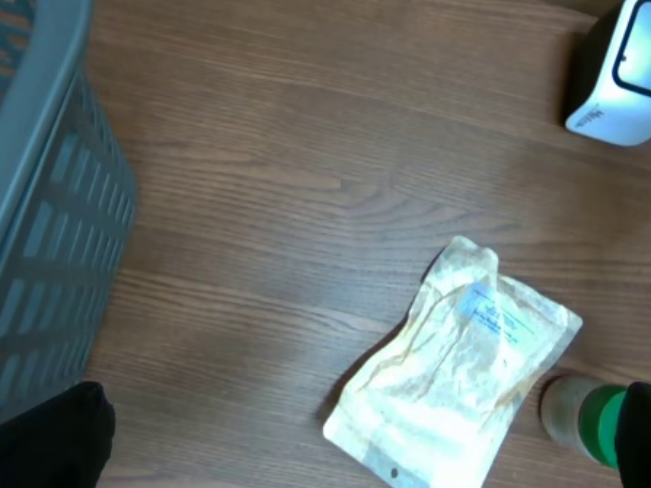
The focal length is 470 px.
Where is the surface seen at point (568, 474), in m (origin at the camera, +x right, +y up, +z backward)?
(0.233, -0.221, -0.441)

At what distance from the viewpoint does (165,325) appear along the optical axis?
421 millimetres

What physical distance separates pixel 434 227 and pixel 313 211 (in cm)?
11.9

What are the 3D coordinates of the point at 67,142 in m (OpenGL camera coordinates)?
(-0.127, 0.050, -0.236)

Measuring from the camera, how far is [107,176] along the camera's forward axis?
1.021 feet

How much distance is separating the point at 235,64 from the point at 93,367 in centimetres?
30.5

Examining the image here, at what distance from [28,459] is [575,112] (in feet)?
1.690

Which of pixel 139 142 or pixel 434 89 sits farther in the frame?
pixel 434 89

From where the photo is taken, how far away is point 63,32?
172 mm

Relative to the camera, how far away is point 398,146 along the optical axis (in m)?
0.467

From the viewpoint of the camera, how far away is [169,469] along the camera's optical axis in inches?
15.98

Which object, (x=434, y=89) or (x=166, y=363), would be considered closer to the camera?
(x=166, y=363)

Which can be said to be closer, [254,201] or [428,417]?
[428,417]

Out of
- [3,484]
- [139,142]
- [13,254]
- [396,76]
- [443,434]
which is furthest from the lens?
[396,76]

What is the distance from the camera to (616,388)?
0.370 metres

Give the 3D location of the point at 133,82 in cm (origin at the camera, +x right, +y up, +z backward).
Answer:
(-18.0, 15.2, -44.8)

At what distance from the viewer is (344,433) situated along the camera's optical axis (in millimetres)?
396

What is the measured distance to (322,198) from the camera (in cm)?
45.2

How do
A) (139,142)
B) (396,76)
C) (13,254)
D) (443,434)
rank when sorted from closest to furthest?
(13,254)
(443,434)
(139,142)
(396,76)

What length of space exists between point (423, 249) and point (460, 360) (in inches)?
4.28

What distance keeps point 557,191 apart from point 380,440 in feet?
0.996

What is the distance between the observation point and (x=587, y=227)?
0.477m

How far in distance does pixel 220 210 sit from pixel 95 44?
0.198 metres
